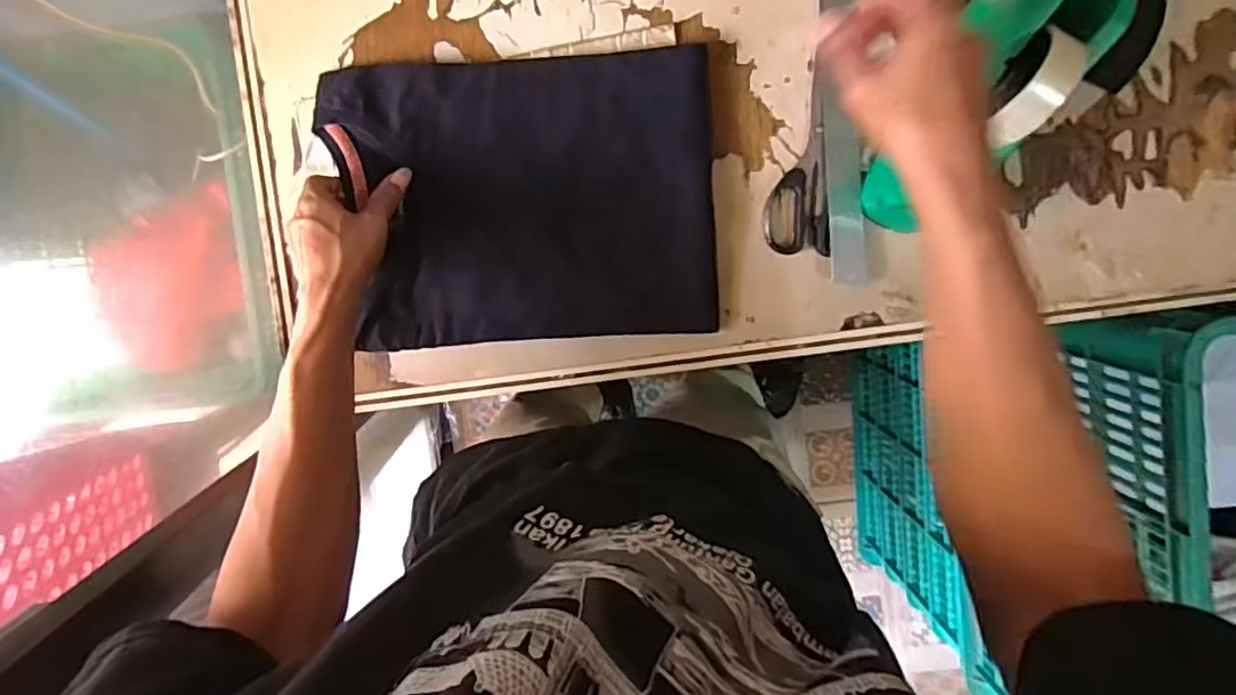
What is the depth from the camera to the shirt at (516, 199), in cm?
55.5
